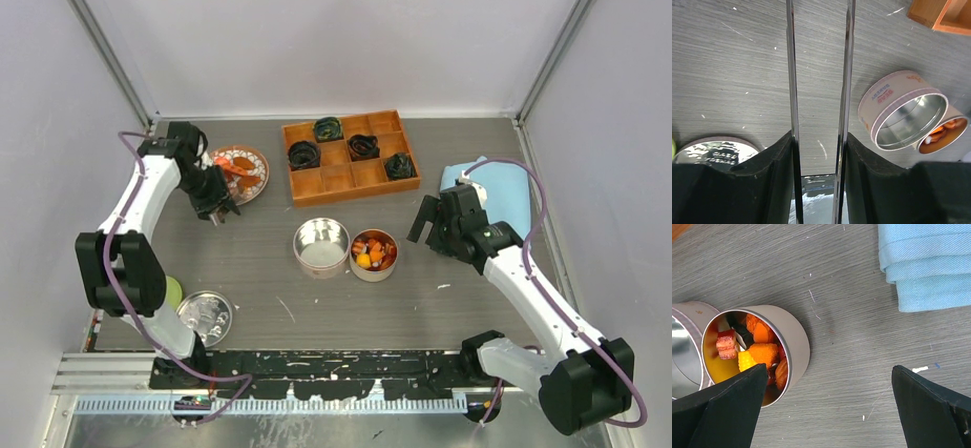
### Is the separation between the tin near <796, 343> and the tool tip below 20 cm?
Yes

